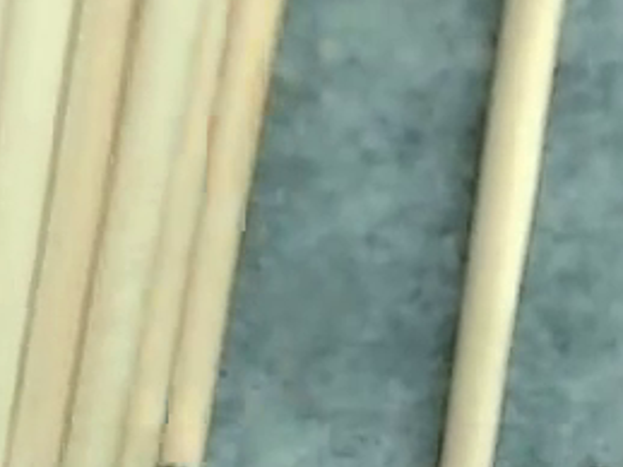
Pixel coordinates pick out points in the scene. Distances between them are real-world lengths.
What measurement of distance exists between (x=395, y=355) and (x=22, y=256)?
0.143 ft

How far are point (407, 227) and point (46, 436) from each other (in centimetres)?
4.8

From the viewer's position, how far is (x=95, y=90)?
0.365 feet

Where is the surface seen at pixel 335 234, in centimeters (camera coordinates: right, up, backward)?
(0.3, 0.0, -12.1)

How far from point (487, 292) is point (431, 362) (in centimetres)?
1.1

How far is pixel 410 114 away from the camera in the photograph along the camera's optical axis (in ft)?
0.384

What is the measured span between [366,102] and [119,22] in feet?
0.088

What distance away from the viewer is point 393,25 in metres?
0.114

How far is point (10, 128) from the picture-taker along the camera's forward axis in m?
0.111

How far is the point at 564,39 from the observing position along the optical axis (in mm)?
116

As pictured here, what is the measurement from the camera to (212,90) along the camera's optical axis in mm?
114

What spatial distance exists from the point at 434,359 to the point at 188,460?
1.23 inches

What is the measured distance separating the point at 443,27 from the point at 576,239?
0.093 feet

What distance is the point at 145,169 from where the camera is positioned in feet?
0.373

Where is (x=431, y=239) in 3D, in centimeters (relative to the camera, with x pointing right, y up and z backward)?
(1.3, -0.1, -12.2)

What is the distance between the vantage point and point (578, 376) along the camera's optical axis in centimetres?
12.8

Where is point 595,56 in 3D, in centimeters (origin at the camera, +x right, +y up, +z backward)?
(3.0, 1.8, -11.6)

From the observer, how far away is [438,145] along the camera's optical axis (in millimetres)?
118
